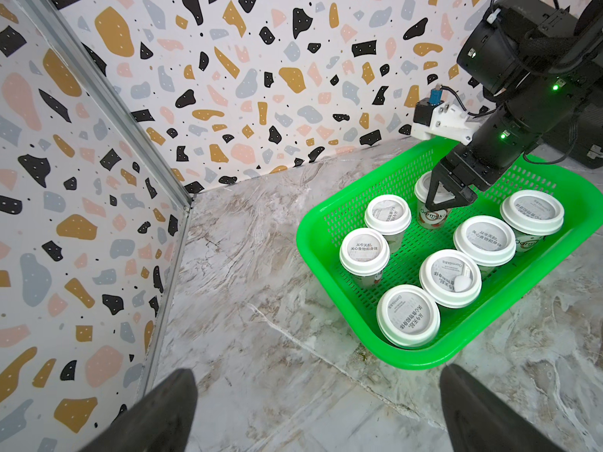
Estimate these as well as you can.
The distance separating the green basket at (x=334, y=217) from the fingertips is 13.4 inches.
Distance from the claw tips to the yogurt cup at (x=387, y=217) is estimated at 13.1 inches.
